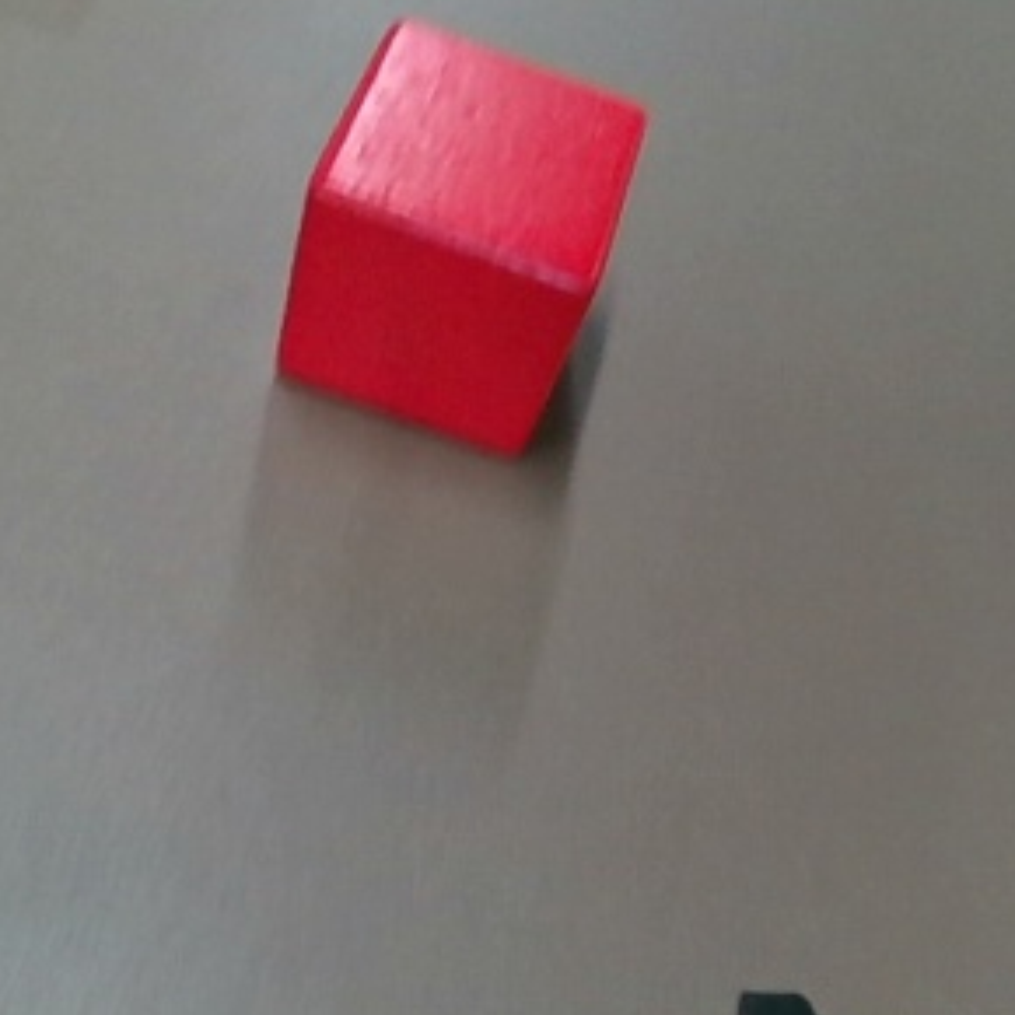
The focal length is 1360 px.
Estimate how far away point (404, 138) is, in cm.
22.7
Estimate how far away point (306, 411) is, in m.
0.251
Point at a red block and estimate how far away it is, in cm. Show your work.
Location: (470, 180)
Edges: (392, 410), (517, 61)
Size in the image = √((517 - 392)² + (410 - 61)²) = 371 px
True size ≈ 6.6 cm
Depth = focal length × true size / size in the image = 1360 × 6.6 / 371 = 24.2 cm
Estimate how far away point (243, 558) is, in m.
0.231
